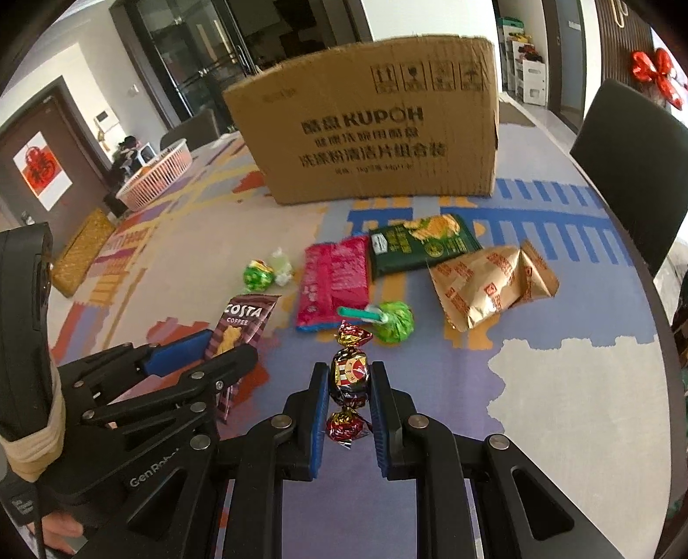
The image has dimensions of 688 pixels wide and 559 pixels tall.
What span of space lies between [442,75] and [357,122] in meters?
0.079

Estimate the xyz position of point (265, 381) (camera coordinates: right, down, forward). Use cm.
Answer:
(-5.4, 6.9, 16.9)

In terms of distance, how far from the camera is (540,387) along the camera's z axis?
117 millimetres

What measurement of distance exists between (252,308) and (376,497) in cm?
13.6

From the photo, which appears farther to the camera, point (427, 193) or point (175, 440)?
point (427, 193)

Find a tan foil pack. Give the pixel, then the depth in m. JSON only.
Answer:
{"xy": [489, 285], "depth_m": 0.131}

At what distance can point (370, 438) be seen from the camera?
0.130 metres

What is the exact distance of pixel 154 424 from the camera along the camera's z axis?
71 mm

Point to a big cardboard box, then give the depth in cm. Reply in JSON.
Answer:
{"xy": [375, 123], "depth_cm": 19.0}

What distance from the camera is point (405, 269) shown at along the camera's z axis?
0.189 meters

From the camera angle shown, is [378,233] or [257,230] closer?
[378,233]

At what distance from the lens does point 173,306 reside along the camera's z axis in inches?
9.81

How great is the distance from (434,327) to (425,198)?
13.4cm

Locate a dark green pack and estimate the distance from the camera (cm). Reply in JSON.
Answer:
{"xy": [421, 245], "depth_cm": 19.2}

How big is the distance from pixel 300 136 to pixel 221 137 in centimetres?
67.9

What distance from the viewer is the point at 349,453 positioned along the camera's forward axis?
0.127 metres

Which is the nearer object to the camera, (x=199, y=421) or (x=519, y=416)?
(x=199, y=421)

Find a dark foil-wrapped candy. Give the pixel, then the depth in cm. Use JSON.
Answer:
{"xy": [349, 374], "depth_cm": 10.3}

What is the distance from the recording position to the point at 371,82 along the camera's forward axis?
160 millimetres

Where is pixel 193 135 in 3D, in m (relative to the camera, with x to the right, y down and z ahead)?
(-0.537, -0.525, 0.755)

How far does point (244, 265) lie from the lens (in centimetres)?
25.1

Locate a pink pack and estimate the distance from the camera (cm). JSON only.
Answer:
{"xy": [338, 283], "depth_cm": 18.5}
